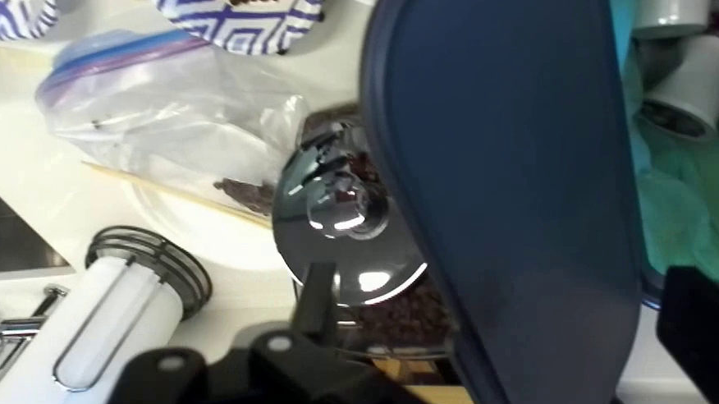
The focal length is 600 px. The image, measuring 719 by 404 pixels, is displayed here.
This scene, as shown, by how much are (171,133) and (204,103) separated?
68mm

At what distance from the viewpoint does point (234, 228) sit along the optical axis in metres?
0.697

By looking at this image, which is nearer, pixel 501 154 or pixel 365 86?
pixel 365 86

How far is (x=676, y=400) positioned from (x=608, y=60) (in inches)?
17.93

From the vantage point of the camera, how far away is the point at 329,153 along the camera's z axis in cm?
40.6

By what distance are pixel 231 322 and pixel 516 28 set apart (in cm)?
72.0

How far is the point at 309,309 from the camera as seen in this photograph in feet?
0.428

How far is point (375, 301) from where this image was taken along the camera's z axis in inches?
15.23

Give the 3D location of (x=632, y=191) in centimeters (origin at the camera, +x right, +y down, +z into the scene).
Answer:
(12.0, -0.4, 26.1)

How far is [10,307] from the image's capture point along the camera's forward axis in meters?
1.024

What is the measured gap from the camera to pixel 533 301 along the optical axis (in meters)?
0.202

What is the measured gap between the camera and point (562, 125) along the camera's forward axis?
20.0 centimetres

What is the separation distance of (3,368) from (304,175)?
690mm

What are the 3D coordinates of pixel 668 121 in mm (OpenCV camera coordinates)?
(179, -46, 345)

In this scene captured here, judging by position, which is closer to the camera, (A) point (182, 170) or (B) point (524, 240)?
(B) point (524, 240)

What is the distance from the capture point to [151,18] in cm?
52.1

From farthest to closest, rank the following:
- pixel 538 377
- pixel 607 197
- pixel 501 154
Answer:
pixel 607 197
pixel 538 377
pixel 501 154

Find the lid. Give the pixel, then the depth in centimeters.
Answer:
(510,157), 17.7 centimeters
